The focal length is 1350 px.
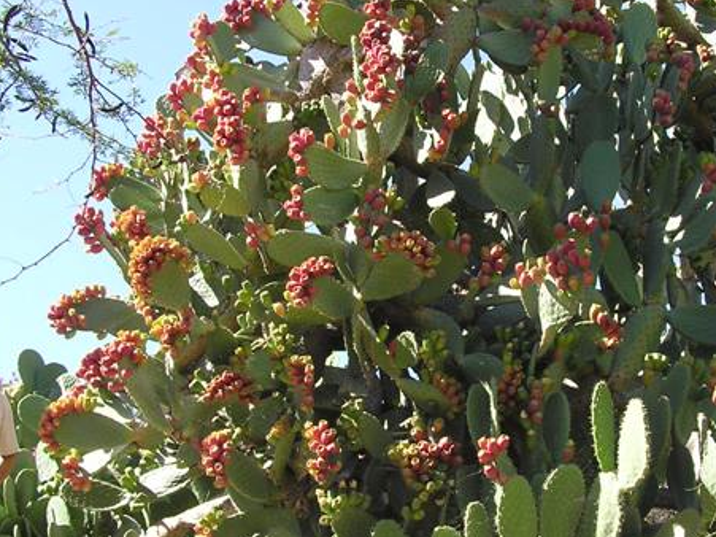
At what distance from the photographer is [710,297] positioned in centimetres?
554

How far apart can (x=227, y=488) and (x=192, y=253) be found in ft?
3.22

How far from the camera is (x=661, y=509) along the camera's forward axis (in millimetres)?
4716

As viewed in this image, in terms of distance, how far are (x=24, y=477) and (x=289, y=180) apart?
1.99 m

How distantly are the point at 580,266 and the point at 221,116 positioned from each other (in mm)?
1507

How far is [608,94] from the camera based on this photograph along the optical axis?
5.37 metres

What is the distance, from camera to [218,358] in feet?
16.9

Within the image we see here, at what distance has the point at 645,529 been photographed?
4.47 metres

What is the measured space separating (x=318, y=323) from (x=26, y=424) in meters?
1.63

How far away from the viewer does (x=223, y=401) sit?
4.90 metres

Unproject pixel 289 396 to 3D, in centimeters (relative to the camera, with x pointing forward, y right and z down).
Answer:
(499, -25, 47)

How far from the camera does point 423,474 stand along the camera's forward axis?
4.68m

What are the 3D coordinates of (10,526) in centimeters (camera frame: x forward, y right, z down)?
(615, -156, 116)

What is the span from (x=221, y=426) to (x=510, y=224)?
136cm

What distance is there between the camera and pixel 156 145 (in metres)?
5.87

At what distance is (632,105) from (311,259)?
1.49 meters

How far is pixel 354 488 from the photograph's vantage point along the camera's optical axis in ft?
15.7

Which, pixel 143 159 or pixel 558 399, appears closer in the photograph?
pixel 558 399

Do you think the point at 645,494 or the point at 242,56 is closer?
the point at 645,494

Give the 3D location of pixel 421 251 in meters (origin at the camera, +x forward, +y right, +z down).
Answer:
(4.71, 0.22, -0.06)

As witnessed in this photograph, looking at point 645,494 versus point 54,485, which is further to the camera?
point 54,485
